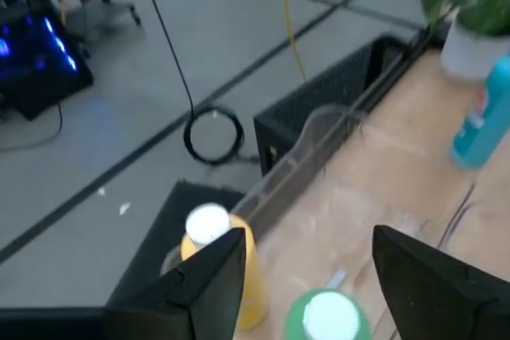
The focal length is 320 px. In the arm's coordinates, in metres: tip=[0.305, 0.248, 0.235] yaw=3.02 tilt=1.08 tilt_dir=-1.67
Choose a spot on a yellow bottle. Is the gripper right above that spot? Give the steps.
Yellow bottle: at (252, 295)
Where the gripper would land: (304, 307)
Offset right in the image ≈ -0.037 m
Offset up in the image ≈ 0.043 m
Image right, in the arm's axes = (cos(yaw), sin(yaw)) = (cos(3.02), sin(3.02)) = (-0.993, 0.121)
Image up, in the arm's axes = (-sin(yaw), cos(yaw)) = (-0.121, -0.993)
Move = offset right × image right + offset up × image up = -0.037 × (-0.993, 0.121) + 0.043 × (-0.121, -0.993) = (0.032, -0.047) m
New position = tip + move = (0.305, 0.248) + (0.032, -0.047) = (0.337, 0.201) m
Distance to move = √(0.032² + (-0.047)²) = 0.057 m
Lined up (within 0.02 m)? 0.057 ≥ 0.02, so no
